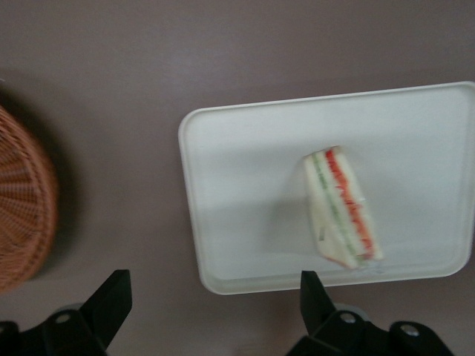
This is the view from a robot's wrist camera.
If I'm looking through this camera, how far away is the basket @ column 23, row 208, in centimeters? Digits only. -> 38
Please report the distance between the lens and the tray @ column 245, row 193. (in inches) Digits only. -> 15
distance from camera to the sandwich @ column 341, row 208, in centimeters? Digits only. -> 32
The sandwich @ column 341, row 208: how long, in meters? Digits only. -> 0.15
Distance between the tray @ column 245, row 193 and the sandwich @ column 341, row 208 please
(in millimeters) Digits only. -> 125
